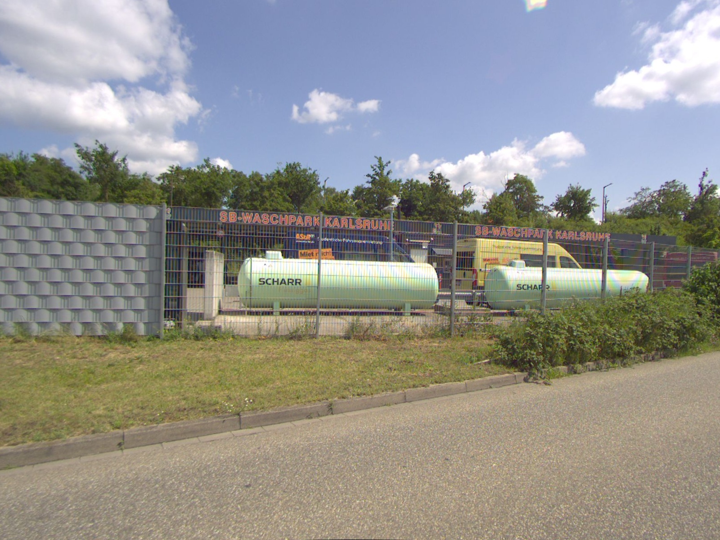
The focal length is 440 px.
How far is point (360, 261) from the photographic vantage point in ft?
38.5

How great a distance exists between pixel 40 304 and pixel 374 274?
282 inches

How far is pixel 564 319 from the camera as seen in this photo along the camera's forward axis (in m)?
7.38

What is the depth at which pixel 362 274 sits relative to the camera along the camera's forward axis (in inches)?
455

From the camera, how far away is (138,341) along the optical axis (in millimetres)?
6634

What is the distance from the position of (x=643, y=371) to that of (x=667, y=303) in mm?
3268

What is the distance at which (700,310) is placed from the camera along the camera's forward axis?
400 inches

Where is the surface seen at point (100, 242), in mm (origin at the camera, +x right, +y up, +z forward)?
(-4065, 417, 6934)

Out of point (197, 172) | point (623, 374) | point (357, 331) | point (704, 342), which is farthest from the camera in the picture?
point (197, 172)

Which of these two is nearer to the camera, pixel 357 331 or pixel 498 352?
pixel 498 352

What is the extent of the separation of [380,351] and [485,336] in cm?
260

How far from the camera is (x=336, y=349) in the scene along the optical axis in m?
6.79

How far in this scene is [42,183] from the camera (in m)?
69.6

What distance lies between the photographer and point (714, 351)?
29.0ft

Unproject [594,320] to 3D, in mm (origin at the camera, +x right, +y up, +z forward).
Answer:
(4162, -865, 7879)

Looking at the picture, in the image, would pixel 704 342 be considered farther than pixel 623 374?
Yes

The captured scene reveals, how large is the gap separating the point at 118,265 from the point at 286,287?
4.58 meters

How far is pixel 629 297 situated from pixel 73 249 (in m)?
10.0

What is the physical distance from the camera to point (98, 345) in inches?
254

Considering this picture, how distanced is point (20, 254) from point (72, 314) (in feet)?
3.70

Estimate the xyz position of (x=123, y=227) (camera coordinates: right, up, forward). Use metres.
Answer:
(-3.74, 0.65, 7.01)

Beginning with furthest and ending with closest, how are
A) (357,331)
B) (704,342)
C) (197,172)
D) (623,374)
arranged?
(197,172), (704,342), (357,331), (623,374)

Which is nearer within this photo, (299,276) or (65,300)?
(65,300)
